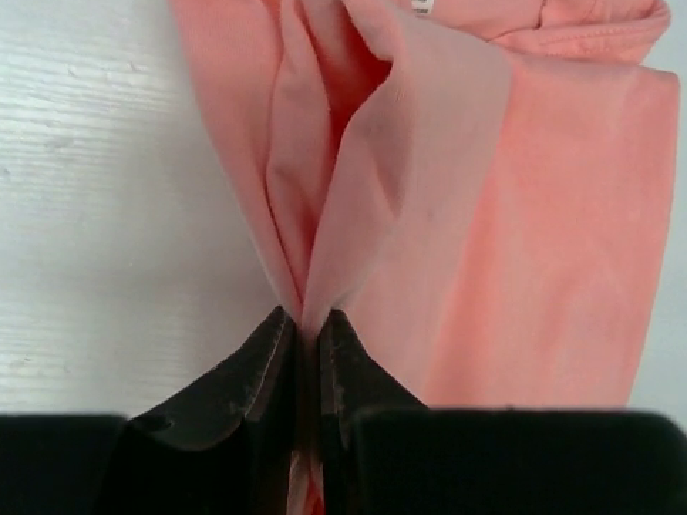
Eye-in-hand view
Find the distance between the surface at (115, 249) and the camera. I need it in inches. 8 inches.
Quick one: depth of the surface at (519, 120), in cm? 23 centimetres.
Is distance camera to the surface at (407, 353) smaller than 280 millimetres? Yes.
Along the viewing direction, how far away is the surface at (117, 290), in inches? 8 inches.
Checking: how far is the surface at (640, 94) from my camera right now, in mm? 251 millimetres.
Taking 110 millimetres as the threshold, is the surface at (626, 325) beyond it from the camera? Yes.
